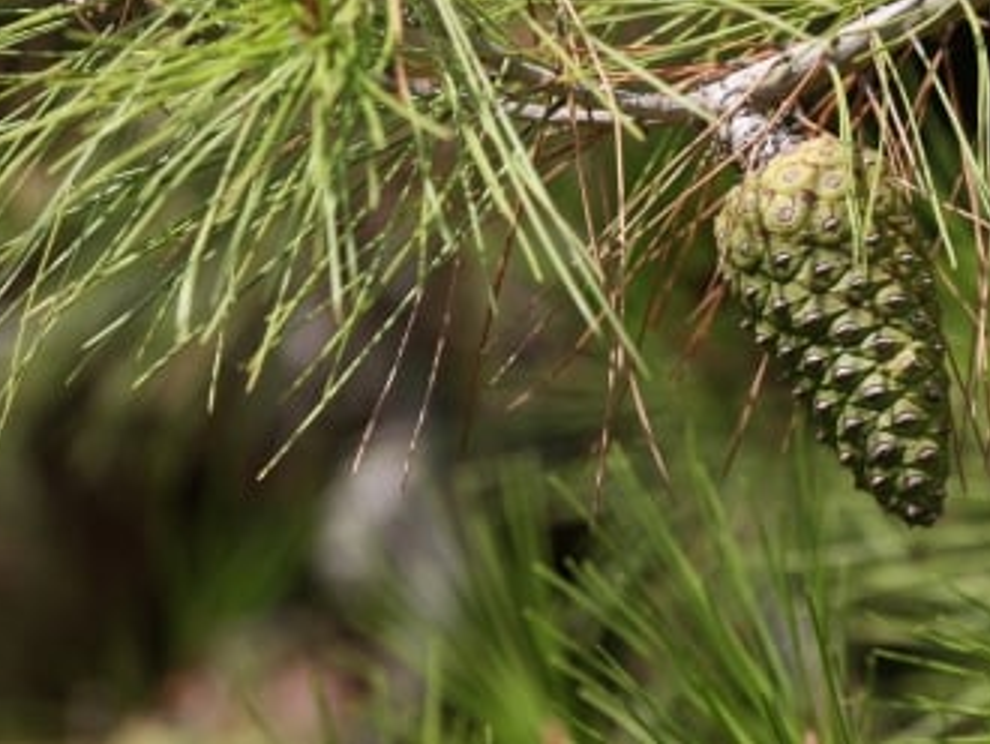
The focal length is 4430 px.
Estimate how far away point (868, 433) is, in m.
0.986
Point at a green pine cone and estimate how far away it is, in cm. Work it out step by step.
Position in the image: (847, 313)
Endpoints: (784, 154), (928, 523)
Span in pixels = √((928 - 784)² + (523 - 154)²) = 396 px
True span ≈ 8.7 cm
Distance from the camera = focal length · true span / span in pixels = 4430 · 8.7 / 396 = 97.3 cm
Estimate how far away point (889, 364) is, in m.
0.978
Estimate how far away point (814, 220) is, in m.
0.962
